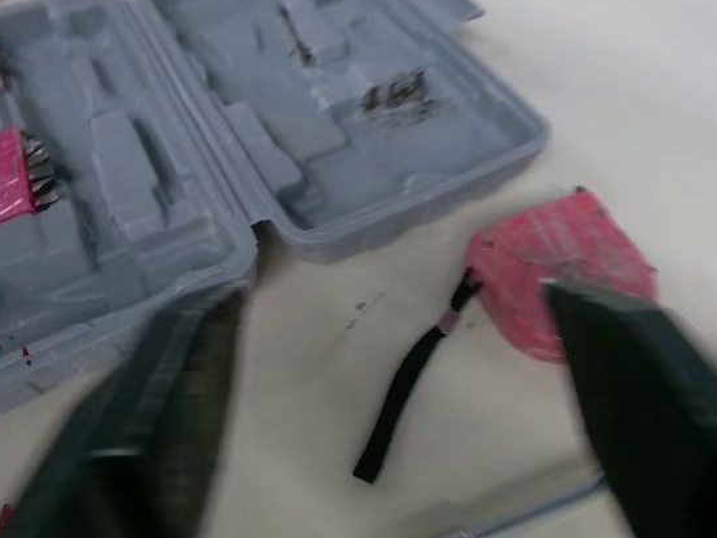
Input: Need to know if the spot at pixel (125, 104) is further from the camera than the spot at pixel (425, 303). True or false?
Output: true
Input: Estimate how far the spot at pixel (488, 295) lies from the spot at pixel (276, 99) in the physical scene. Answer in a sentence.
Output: A straight line from the spot at pixel (276, 99) to the spot at pixel (488, 295) would be 12.6 cm long.
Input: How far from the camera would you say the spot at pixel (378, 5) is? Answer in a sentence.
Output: Along the camera's viewing axis, the spot at pixel (378, 5) is 26.9 cm out.
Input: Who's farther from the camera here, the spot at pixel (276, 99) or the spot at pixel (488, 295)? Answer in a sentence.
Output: From the camera's viewpoint, the farther of the spot at pixel (276, 99) and the spot at pixel (488, 295) is the spot at pixel (276, 99).
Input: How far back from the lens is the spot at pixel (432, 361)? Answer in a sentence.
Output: The spot at pixel (432, 361) appears at a camera distance of 16.9 cm.
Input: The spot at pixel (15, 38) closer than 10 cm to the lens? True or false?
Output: false
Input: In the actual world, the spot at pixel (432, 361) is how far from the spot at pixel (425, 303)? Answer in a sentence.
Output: Measured point to point, the spot at pixel (432, 361) and the spot at pixel (425, 303) are 2.1 cm apart.
